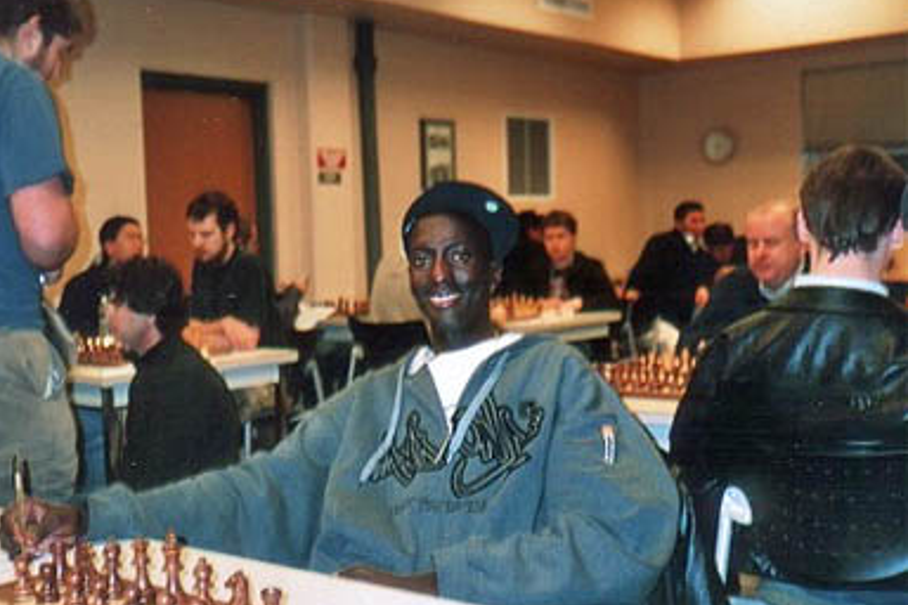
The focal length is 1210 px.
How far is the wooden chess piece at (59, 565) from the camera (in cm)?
140.6
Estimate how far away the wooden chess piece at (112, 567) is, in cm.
136.2
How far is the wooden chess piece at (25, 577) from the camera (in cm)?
138.9
